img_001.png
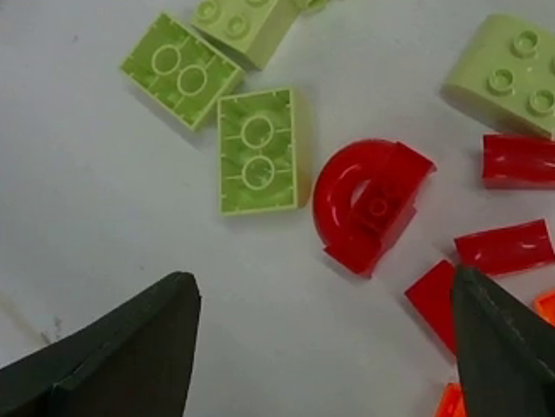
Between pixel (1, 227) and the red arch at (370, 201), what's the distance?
~17.8 cm.
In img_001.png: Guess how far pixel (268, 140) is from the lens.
~25.4 cm.
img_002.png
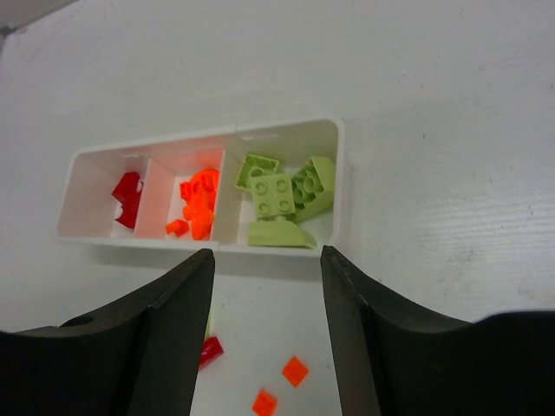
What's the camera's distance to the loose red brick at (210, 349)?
~28.7 cm.
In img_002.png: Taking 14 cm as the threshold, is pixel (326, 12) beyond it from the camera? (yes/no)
Yes.
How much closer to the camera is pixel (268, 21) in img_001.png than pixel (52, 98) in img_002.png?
25.3 cm.
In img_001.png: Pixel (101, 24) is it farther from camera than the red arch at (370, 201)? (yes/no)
Yes.
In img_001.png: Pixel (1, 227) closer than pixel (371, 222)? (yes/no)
No.
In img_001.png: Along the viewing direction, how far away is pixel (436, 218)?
~24.7 cm.
